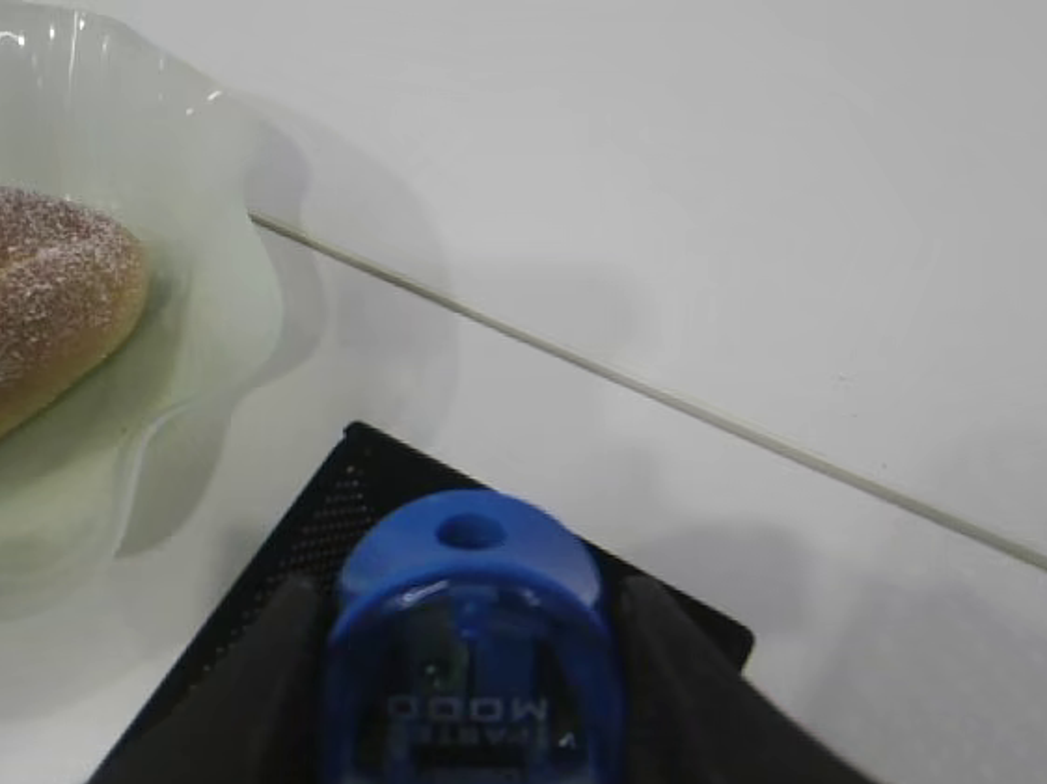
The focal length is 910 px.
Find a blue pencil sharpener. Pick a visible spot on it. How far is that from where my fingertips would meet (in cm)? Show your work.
Where the fingertips would meet: at (463, 602), depth ≈ 12.1 cm
Blue pencil sharpener: at (475, 697), depth ≈ 9.3 cm
Ahead = object depth - fingertip depth = 9.3 - 12.1 = -2.8 cm
Right of the fingertips ≈ 0.2 cm
Down from the fingertips ≈ 0.4 cm
Total distance = √(ahead² + right² + down²) = √((-2.8)² + 0.2² + 0.4²) = 2.8 cm
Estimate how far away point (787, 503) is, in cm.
25.8
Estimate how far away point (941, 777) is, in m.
0.221
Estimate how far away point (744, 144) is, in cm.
32.5
